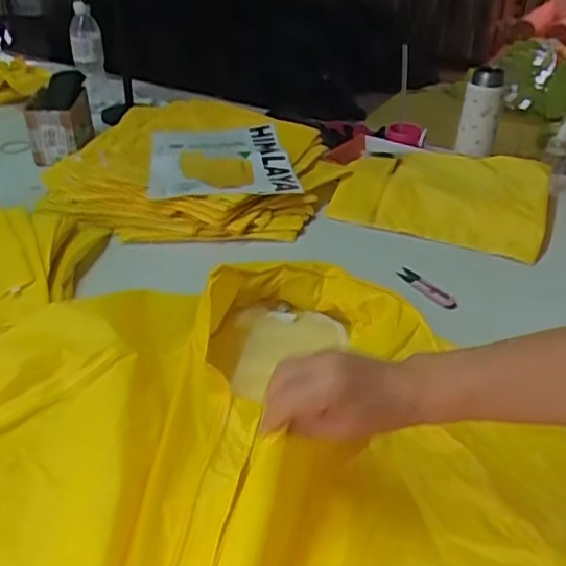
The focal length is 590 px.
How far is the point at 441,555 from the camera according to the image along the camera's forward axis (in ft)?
1.453

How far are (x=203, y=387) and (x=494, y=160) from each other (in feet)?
2.294

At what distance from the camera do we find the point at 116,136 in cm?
103.4

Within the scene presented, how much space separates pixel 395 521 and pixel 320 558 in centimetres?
7.8

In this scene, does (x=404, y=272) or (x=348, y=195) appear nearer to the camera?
(x=404, y=272)

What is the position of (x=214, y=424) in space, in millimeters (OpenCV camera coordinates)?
(-66, 136, 567)

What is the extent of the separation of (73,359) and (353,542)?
301 mm

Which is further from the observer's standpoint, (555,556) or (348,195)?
(348,195)

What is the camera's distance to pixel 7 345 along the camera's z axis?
558 millimetres

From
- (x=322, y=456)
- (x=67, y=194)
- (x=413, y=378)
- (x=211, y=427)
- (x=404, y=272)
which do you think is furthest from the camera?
(x=67, y=194)

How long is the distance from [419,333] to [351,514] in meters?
0.232

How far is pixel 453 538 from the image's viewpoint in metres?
0.456

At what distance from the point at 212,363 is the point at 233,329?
0.251 ft

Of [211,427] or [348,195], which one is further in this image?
[348,195]

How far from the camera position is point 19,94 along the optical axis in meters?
1.313

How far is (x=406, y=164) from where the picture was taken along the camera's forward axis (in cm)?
102.5

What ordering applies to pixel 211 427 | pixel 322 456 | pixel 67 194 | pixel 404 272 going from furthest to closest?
pixel 67 194 → pixel 404 272 → pixel 211 427 → pixel 322 456

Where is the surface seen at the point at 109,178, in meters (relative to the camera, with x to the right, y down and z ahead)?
(-0.281, -0.170, 0.955)

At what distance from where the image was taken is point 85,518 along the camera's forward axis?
1.514 feet

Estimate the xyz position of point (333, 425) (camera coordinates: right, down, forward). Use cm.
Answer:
(3.6, 10.2, 42.0)

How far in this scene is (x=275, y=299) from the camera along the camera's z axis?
714 mm

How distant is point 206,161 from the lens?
38.42 inches

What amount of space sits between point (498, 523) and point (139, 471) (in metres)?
0.295
